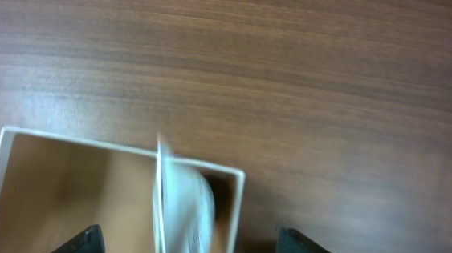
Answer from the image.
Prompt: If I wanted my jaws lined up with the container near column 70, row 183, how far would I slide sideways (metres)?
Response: 0.145 m to the left

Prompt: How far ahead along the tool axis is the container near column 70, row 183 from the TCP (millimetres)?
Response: around 175 mm

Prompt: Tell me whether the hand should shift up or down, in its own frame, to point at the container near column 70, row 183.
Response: down

